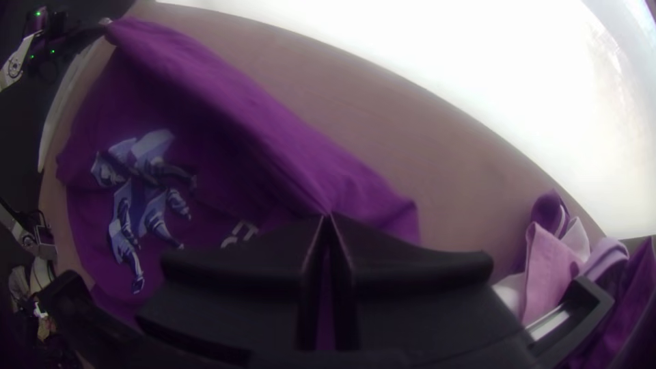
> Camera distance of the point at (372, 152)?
Approx. 0.201 meters
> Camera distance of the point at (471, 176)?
Approx. 0.185 meters
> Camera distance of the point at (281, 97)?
Approx. 0.225 meters
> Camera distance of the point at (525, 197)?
Approx. 0.171 meters
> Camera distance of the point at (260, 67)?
Approx. 0.239 meters
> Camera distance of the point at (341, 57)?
Approx. 0.229 meters
